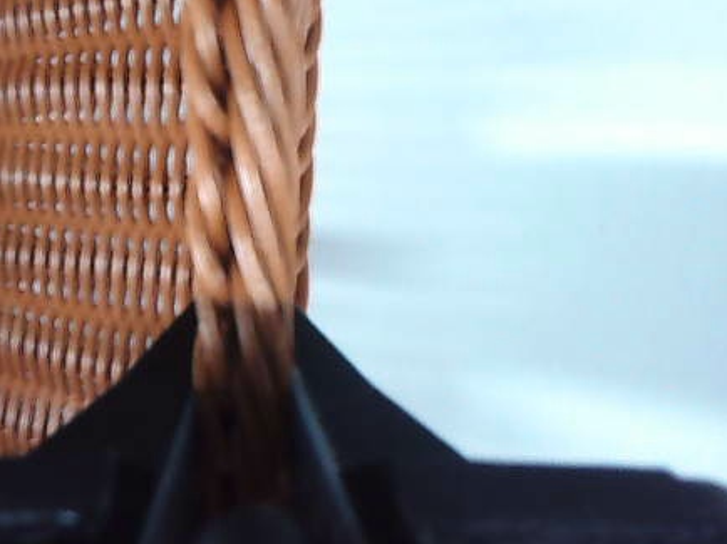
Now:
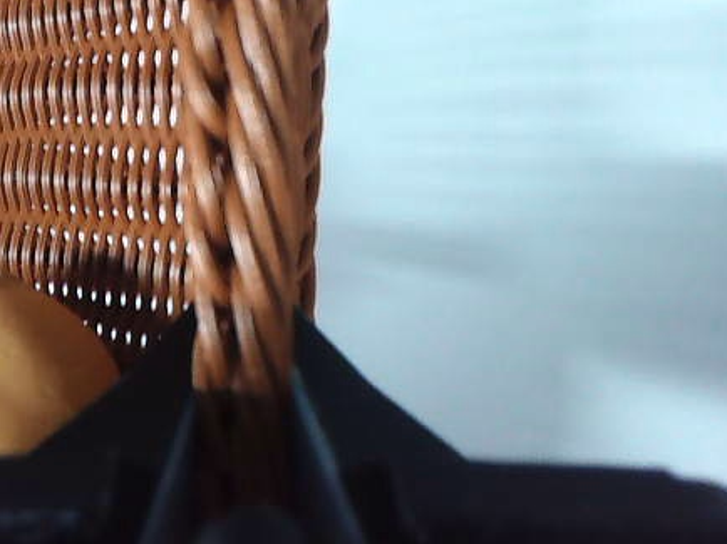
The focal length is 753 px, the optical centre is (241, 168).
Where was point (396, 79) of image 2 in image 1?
out of view
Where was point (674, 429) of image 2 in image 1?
[443, 310]
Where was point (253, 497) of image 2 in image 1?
on the gripper
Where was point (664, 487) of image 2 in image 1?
on the gripper
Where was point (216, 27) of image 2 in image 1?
moved
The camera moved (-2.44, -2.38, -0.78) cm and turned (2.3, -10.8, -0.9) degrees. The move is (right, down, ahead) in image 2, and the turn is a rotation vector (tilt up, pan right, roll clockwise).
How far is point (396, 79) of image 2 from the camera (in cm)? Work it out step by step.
In image 1: out of view, so can't triangulate
Estimated depth ≈ 32.5 cm
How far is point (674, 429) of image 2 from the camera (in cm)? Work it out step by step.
In image 1: (443, 310)
Lens distortion: small
Corrected for the turn = (443, 310) rotated by (-2.3, 10.8, 0.9) degrees = (605, 358)
Disparity in y = 358 - 429 = -71 px
Pixels from centre = 358 - 168 = 190 px
Depth = (focal length × move down - pixels from centre × move ahead) / disparity = (753 × (-2.38) - 190 × (-0.78)) / (-71) = (-1792.14 - (-148.2)) / (-71) = -1643.94 / (-71) = 23.2 cm
